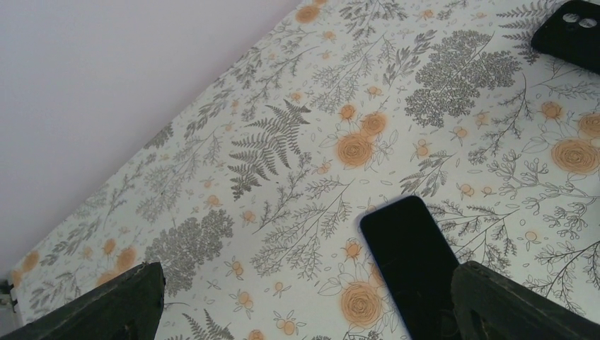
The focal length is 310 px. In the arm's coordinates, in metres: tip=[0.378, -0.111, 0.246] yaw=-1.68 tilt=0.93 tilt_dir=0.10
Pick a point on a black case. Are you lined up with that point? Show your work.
Black case: pixel (565, 38)
Spot straight below the gripper: (374, 308)
Error right in the picture ≈ 0.249 m
Error up in the picture ≈ 0.277 m
Picture right, in the arm's axes = (cos(yaw), sin(yaw)) = (cos(-1.68), sin(-1.68)) = (-0.109, -0.994)
Picture up, in the arm's axes = (-sin(yaw), cos(yaw)) = (0.994, -0.109)
Move = error right × picture right + error up × picture up = 0.249 × (-0.109, -0.994) + 0.277 × (0.994, -0.109) = (0.248, -0.278) m
New position = tip + move = (0.378, -0.111) + (0.248, -0.278) = (0.626, -0.389) m
Distance to move = √(0.248² + (-0.278)²) = 0.373 m
Lined up (within 0.02 m)? 0.373 ≥ 0.02, so no
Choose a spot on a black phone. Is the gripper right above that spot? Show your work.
Black phone: pixel (413, 255)
Spot straight below the gripper: (374, 308)
Error right in the picture ≈ 0.043 m
Error up in the picture ≈ 0.046 m
Picture right, in the arm's axes = (cos(yaw), sin(yaw)) = (cos(-1.68), sin(-1.68)) = (-0.109, -0.994)
Picture up, in the arm's axes = (-sin(yaw), cos(yaw)) = (0.994, -0.109)
Move = error right × picture right + error up × picture up = 0.043 × (-0.109, -0.994) + 0.046 × (0.994, -0.109) = (0.041, -0.048) m
New position = tip + move = (0.378, -0.111) + (0.041, -0.048) = (0.419, -0.159) m
Distance to move = √(0.041² + (-0.048)²) = 0.063 m
Lined up (within 0.02 m)? 0.063 ≥ 0.02, so no
